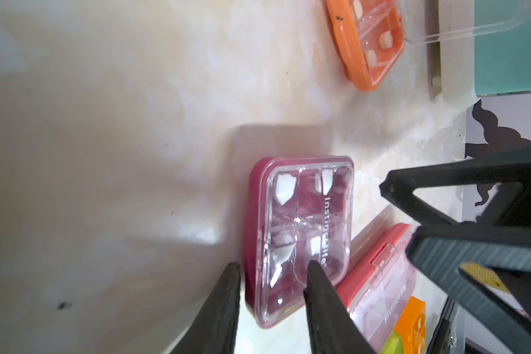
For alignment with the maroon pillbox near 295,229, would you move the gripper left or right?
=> Right.
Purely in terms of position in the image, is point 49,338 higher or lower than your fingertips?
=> Lower.
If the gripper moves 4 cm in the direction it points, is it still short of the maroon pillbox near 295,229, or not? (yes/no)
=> No.
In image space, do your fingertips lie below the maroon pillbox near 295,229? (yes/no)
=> Yes.
